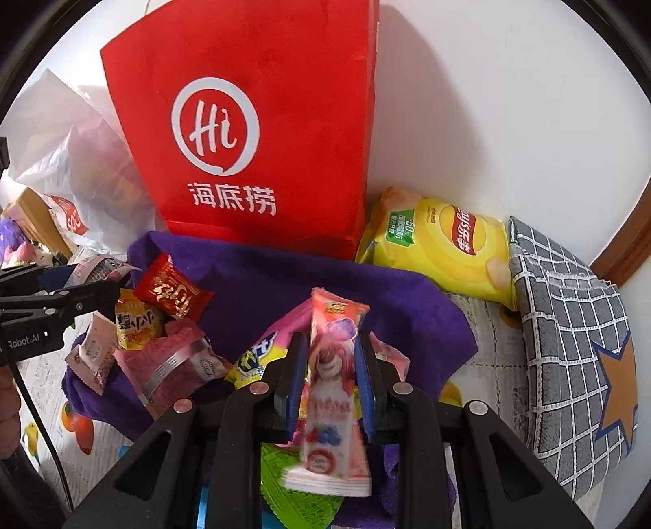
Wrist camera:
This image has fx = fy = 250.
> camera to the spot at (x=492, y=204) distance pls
26.0 centimetres.
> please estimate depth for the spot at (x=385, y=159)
25.0 centimetres.
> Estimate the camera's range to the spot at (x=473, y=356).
19.7 centimetres.
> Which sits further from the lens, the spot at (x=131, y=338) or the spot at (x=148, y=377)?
The spot at (x=131, y=338).
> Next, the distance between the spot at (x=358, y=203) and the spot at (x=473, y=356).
17.1 centimetres.
